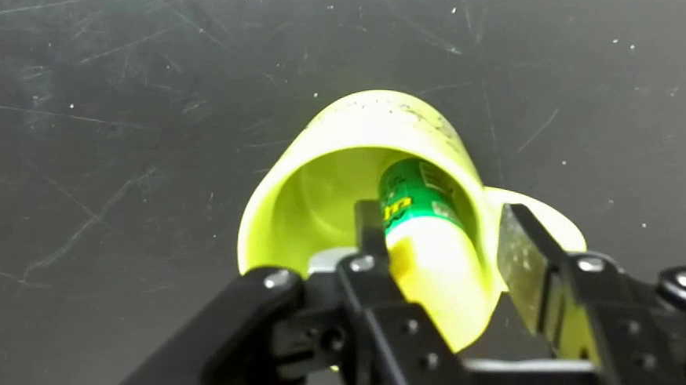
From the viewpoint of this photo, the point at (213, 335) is 10.1 centimetres away.
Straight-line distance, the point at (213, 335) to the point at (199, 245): 20.6 centimetres.
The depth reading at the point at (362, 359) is 10.4 centimetres.
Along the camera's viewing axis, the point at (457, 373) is 8.6 centimetres out.
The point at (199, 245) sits 30.1 centimetres from the camera.
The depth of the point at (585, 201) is 27.3 centimetres.
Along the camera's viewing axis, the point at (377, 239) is 14.0 centimetres out.
